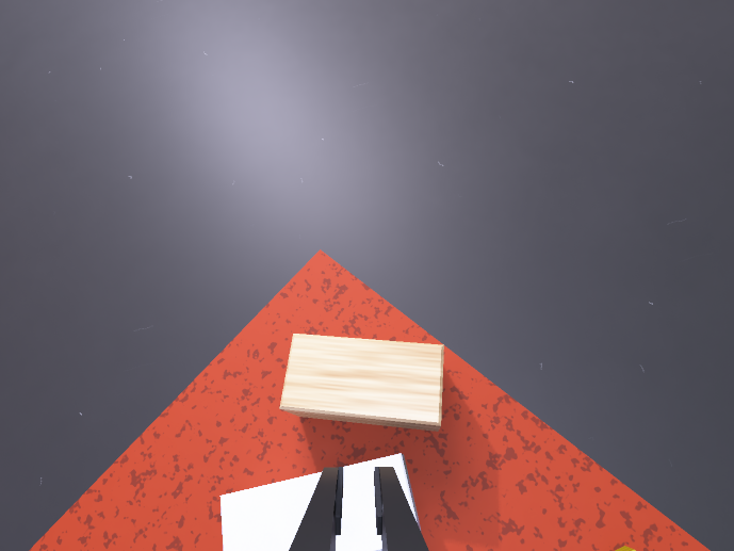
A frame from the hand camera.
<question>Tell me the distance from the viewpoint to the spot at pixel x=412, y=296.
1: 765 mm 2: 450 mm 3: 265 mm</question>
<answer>3</answer>
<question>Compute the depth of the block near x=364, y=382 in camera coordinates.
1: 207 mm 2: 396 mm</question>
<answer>1</answer>
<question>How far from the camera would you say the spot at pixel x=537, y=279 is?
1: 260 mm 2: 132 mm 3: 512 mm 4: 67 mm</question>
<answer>1</answer>
